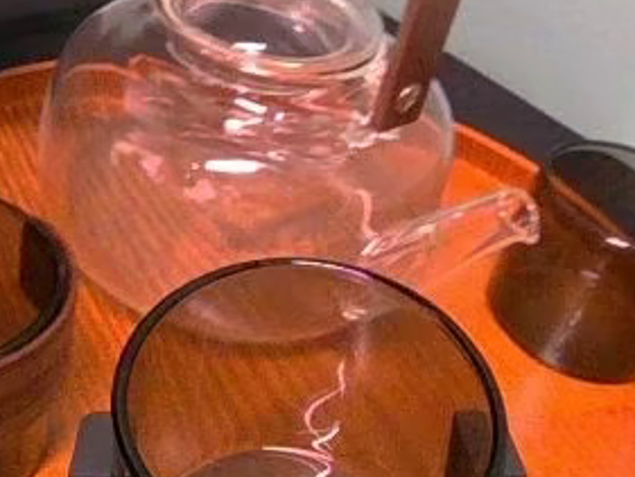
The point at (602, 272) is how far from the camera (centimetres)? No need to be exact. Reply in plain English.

30 cm.

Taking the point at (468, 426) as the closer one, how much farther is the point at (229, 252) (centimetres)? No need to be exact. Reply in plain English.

It's 9 cm farther away.

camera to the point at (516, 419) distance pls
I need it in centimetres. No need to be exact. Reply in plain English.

That's 30 cm.

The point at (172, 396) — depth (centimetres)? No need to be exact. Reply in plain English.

18 cm, roughly.

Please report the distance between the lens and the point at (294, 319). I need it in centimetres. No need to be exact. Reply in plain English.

It's 19 cm away.

